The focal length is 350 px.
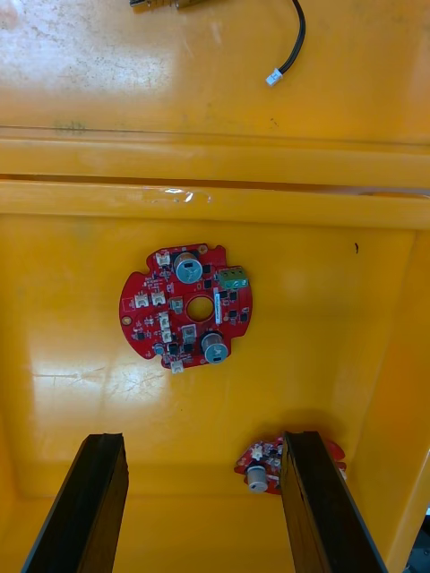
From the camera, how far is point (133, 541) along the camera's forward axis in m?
0.29

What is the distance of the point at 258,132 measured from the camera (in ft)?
0.69

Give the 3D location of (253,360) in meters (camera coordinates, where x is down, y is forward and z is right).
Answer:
(0.063, 0.270, 0.036)

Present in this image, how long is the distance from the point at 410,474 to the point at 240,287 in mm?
175

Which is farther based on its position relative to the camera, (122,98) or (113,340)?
(113,340)

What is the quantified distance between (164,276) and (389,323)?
0.17m

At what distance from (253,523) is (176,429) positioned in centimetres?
11.5

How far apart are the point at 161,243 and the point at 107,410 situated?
0.15 m

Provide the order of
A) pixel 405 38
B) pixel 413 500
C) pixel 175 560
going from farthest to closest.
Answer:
1. pixel 175 560
2. pixel 413 500
3. pixel 405 38

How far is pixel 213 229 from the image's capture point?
230 millimetres

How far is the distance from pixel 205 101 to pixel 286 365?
195 millimetres

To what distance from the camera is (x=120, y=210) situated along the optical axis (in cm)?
16.1

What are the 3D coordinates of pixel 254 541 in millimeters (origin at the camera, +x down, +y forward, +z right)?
(226, 298, 41)

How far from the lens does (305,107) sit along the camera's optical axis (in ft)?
0.68

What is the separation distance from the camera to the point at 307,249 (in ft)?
0.78

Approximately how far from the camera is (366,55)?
0.20 metres

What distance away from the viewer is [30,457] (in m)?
0.30

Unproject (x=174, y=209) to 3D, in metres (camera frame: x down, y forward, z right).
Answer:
(-0.031, 0.162, -0.015)

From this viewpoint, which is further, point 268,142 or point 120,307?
point 120,307

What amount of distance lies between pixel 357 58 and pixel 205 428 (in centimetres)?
28.2

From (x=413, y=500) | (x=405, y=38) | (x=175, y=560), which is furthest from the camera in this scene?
(x=175, y=560)

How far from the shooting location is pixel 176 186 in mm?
158
